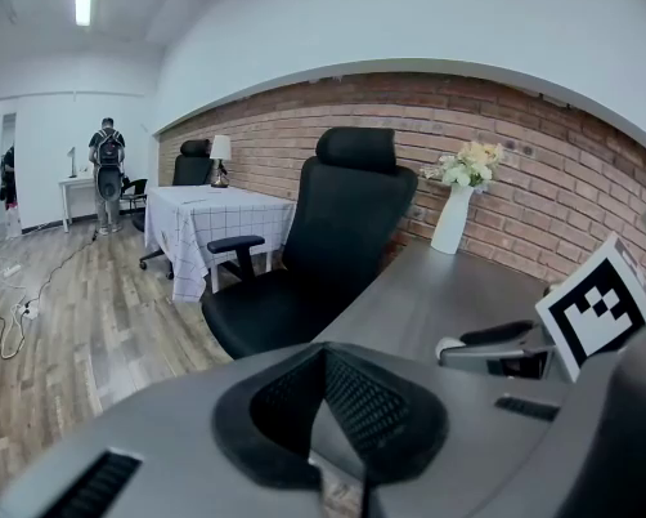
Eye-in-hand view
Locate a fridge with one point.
Not in the image

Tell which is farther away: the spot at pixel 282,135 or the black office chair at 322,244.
The spot at pixel 282,135

